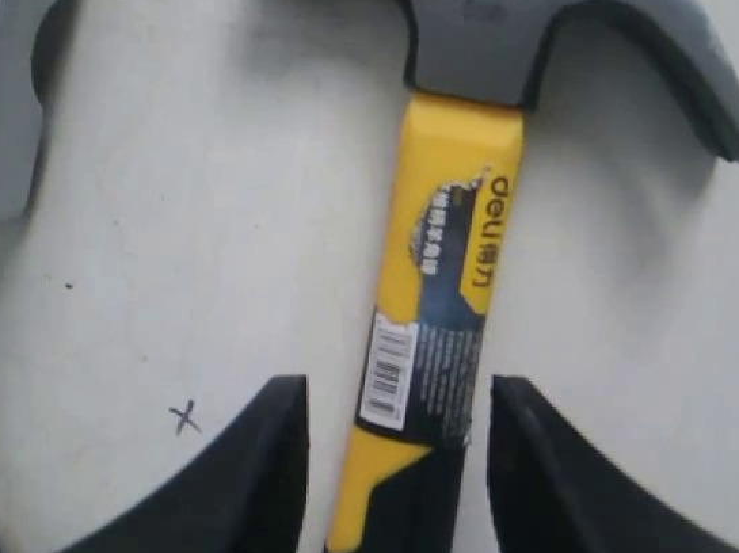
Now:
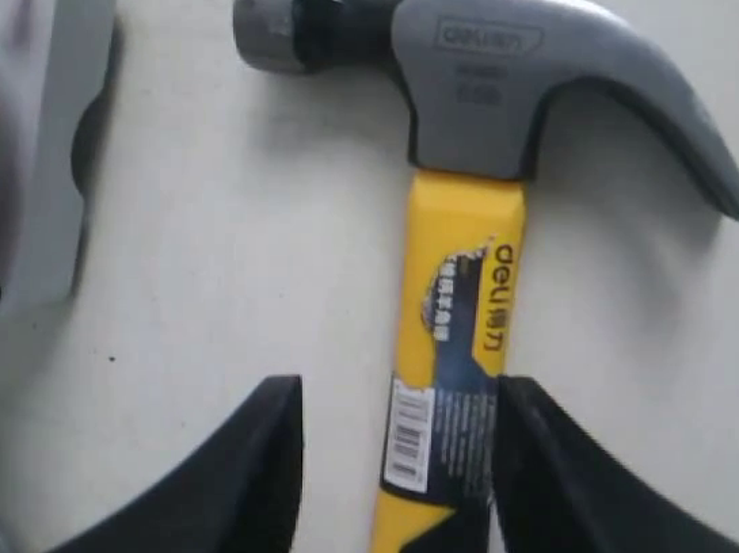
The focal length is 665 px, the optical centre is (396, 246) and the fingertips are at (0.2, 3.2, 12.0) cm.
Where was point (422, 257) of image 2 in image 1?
[413, 186]
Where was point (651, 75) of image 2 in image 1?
[666, 0]
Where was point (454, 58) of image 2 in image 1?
out of view
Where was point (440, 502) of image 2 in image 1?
[416, 440]
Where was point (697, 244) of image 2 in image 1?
[690, 188]
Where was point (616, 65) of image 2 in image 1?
out of view
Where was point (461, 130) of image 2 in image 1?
[464, 50]
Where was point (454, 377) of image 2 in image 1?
[440, 313]
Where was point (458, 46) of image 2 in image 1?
out of view
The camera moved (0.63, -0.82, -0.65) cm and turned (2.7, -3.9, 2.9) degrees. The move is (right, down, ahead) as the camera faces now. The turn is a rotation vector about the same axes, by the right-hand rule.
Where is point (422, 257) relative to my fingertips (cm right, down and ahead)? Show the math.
Same point in image 1: (413, 186)
Lens distortion: small
Corrected for the turn = (413, 186) rotated by (-2.7, 3.9, -2.9) degrees = (456, 215)
Disparity in y = 215 - 257 = -42 px
Pixels from centre = 215 - 246 = -31 px
Depth = (focal length * move down - pixels from centre * move ahead) / disparity = (665 * (-0.82) - (-31) * (-0.65)) / (-42) = (-545.3 - 20.15) / (-42) = -565.45 / (-42) = 13.5 cm
Right of the camera = (x - centre x) * depth / focal length = (422 - 396) * 13.5 / 665 = 0.5 cm
Down from the camera = (y - centre y) * depth / focal length = (257 - 246) * 13.5 / 665 = 0.2 cm
From the fingertips = (right, down, depth) - fingertips = (0.5, 0.2, 13.5) - (0.2, 3.2, 12.0) = (0.3, -3.0, 1.5) cm
If I closed now, would that point be between the fingertips? no
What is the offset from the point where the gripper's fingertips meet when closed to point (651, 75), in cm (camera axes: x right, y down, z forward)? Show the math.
Same point in image 1: (666, 0)
Lens distortion: small
Corrected for the turn = (666, 0) rotated by (-2.7, 3.9, -2.9) degrees = (703, 14)
Disparity in y = 14 - 75 = -61 px
Pixels from centre = 14 - 246 = -232 px
Depth = (focal length * move down - pixels from centre * move ahead) / disparity = (665 * (-0.82) - (-232) * (-0.65)) / (-61) = (-545.3 - 150.8) / (-61) = -696.1 / (-61) = 11.4 cm
Right of the camera = (x - centre x) * depth / focal length = (651 - 396) * 11.4 / 665 = 4.4 cm
Down from the camera = (y - centre y) * depth / focal length = (75 - 246) * 11.4 / 665 = -2.9 cm
From the fingertips = (right, down, depth) - fingertips = (4.4, -2.9, 11.4) - (0.2, 3.2, 12.0) = (4.2, -6.1, -0.6) cm
If I closed now, would that point be between the fingertips? no
